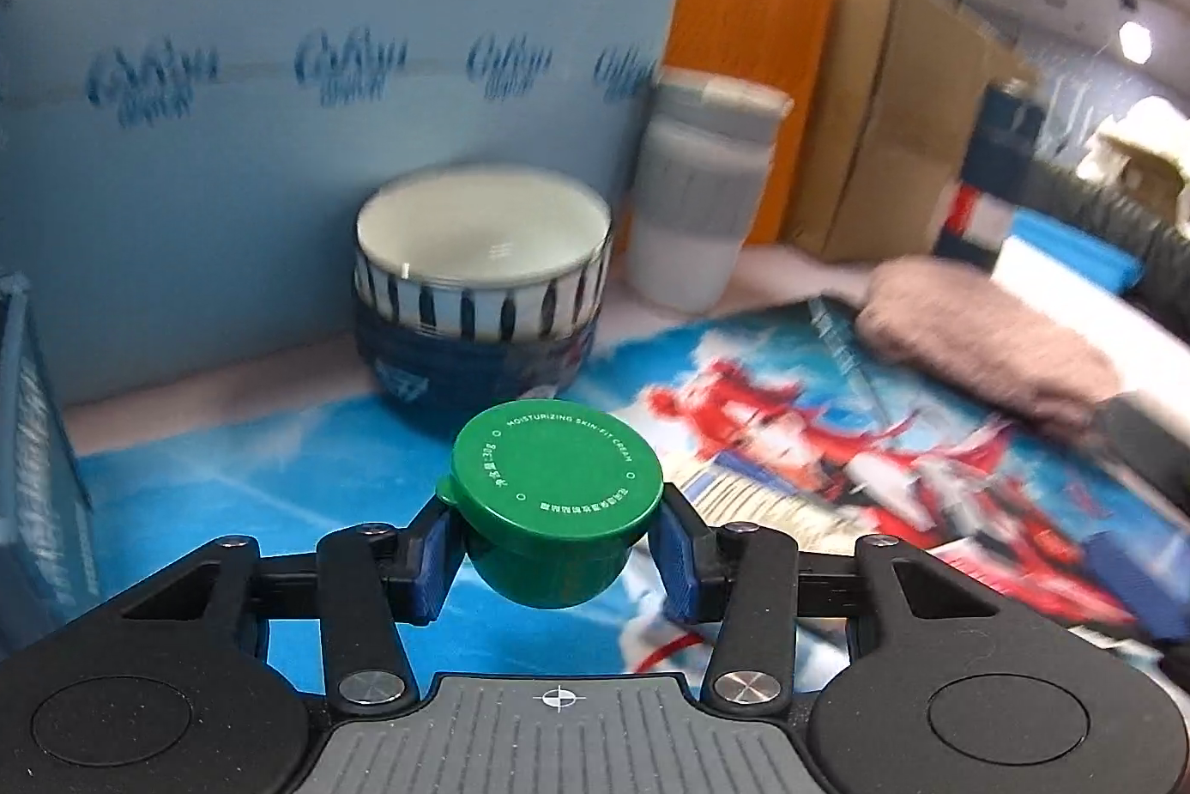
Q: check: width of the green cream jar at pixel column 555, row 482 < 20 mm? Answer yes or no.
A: No
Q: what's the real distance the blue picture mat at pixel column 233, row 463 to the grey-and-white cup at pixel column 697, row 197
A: Approx. 283 mm
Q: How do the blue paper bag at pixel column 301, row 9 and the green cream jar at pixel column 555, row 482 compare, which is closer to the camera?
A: The green cream jar
